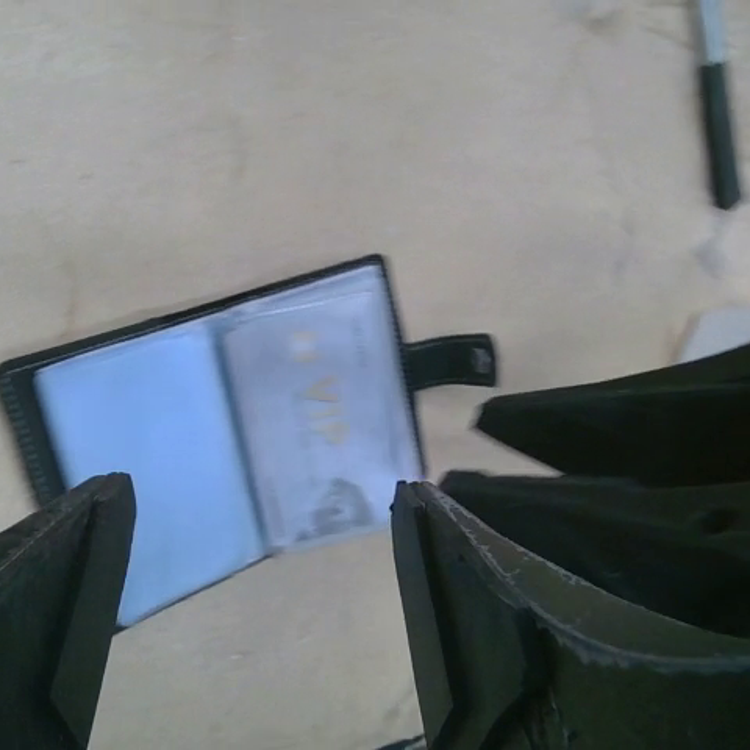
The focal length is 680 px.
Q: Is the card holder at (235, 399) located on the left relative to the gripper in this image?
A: yes
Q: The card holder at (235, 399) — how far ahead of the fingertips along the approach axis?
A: 3.1 inches
